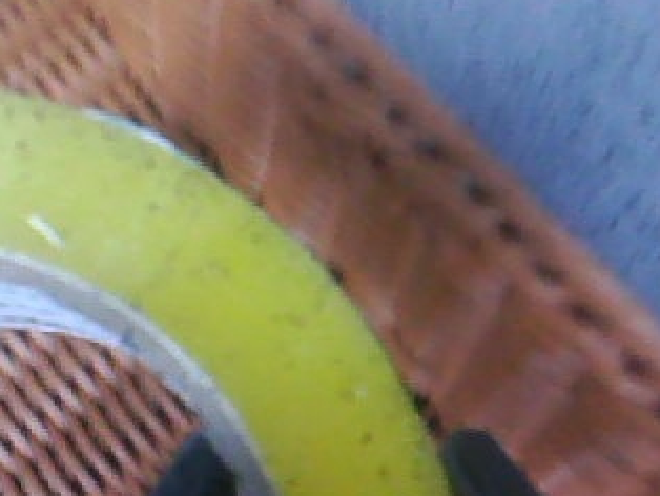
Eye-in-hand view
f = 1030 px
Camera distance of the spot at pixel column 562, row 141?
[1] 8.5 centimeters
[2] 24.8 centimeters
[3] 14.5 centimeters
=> 2
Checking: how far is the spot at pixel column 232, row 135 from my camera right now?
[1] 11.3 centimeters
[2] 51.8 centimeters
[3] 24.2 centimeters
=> 3
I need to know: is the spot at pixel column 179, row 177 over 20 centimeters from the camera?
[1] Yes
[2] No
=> 2
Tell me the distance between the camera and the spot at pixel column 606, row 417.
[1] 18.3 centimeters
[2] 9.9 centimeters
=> 1
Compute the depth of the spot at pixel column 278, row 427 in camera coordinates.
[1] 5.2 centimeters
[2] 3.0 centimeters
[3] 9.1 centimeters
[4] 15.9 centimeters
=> 3
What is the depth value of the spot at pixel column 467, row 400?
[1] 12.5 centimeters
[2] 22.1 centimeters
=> 2
